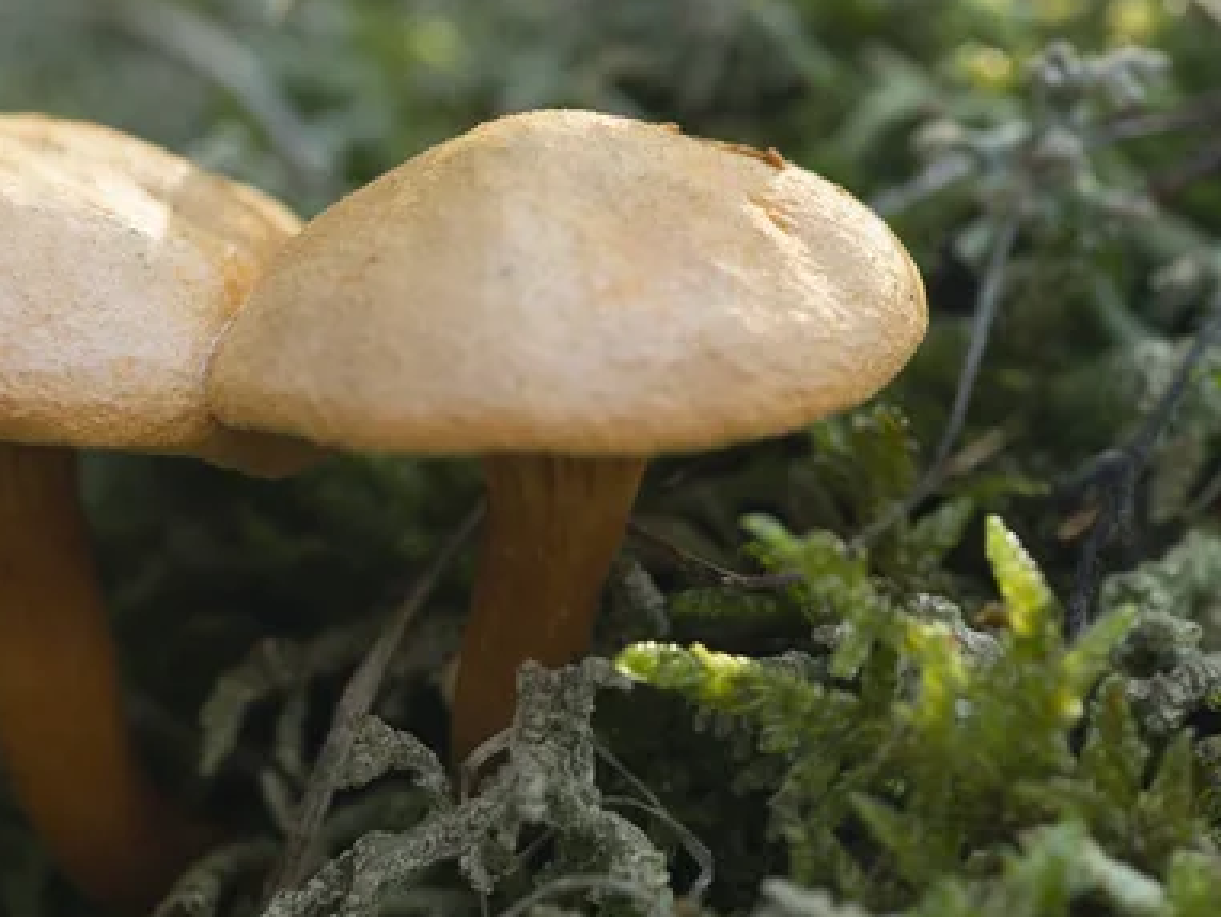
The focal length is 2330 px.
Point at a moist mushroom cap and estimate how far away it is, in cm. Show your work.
Pixel: (575, 299)
Edges: (229, 331), (914, 274)
Span in the image = √((914 − 229)² + (331 − 274)²) = 687 px
Physical span ≈ 4.0 cm
Distance = focal length × physical span ÷ span in the image = 2330 × 4.0 ÷ 687 = 13.6 cm
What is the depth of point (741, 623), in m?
0.161
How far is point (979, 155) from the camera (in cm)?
17.9
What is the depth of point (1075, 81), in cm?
17.3
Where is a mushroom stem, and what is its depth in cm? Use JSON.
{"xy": [52, 665], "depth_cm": 17.1}
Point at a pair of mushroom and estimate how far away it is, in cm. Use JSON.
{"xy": [254, 373], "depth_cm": 13.7}
